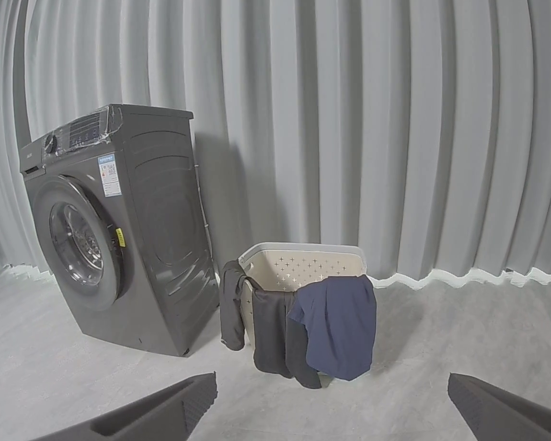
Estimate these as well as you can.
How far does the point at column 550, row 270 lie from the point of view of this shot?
845mm
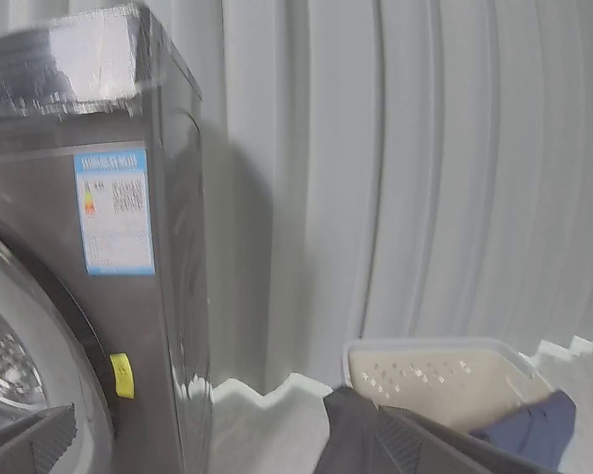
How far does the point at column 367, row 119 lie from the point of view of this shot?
792mm
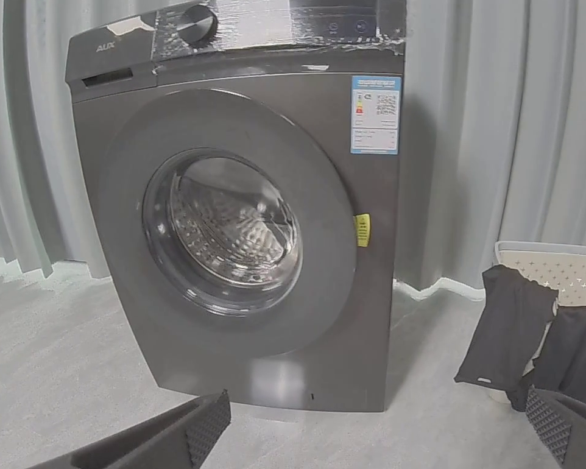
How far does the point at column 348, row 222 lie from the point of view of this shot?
443mm
